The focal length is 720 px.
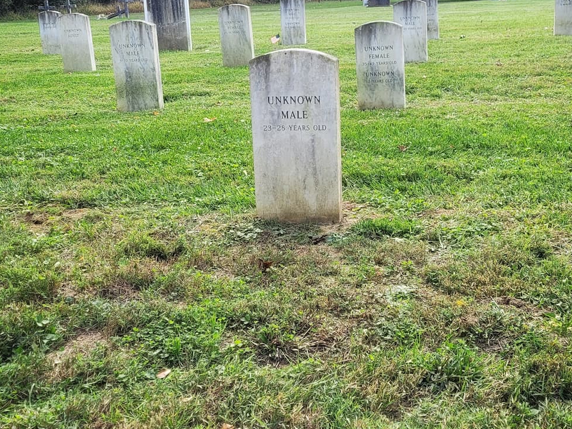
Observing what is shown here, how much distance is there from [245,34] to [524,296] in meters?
11.6

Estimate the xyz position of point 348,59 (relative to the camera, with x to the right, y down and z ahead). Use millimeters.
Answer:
(1314, -3270, 15081)

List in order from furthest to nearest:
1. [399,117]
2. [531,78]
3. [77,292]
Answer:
[531,78]
[399,117]
[77,292]

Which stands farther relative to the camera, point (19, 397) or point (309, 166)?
point (309, 166)

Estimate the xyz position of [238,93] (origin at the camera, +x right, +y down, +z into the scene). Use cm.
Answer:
(-74, -189, 1127)

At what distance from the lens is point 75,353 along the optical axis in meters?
3.60

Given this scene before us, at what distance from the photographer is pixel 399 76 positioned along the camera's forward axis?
9.18 m

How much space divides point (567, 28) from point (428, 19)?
329 cm

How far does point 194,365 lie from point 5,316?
1189 mm

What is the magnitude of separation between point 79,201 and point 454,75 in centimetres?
761

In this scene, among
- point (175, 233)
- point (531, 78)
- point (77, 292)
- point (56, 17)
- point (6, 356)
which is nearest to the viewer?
point (6, 356)

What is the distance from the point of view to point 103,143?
26.6ft

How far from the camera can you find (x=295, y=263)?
4.61 metres

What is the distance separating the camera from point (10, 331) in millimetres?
3827

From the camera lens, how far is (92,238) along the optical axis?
16.9 ft

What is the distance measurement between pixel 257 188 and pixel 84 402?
257cm

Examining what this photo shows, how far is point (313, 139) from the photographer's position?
5216 millimetres

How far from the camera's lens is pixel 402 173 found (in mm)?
6411

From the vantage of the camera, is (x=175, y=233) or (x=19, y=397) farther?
(x=175, y=233)

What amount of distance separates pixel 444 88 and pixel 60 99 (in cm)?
593

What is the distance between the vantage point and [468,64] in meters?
13.0

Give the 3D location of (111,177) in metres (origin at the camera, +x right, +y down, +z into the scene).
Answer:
(-1.62, -0.34, 6.73)

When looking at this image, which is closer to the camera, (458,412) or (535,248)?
(458,412)
